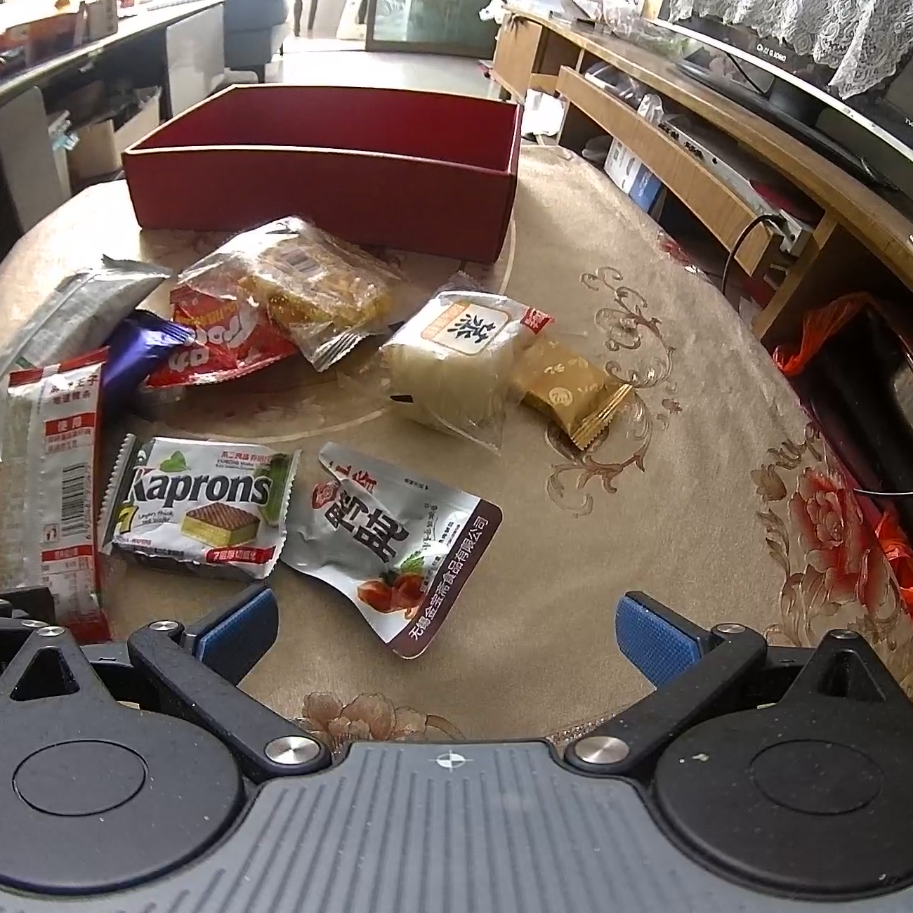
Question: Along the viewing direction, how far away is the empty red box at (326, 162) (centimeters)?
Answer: Maybe 27.1 centimeters.

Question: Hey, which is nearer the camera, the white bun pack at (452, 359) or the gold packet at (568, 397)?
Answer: The white bun pack, by the look of it.

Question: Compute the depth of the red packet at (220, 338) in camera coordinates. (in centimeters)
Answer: About 24.6 centimeters from the camera.

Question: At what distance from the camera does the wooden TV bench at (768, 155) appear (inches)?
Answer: That's 14.5 inches.

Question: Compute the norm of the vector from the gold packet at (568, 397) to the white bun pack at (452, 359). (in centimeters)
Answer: Straight line: 6.9 centimeters.

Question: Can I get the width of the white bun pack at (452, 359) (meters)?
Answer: Best guess: 0.057 meters.

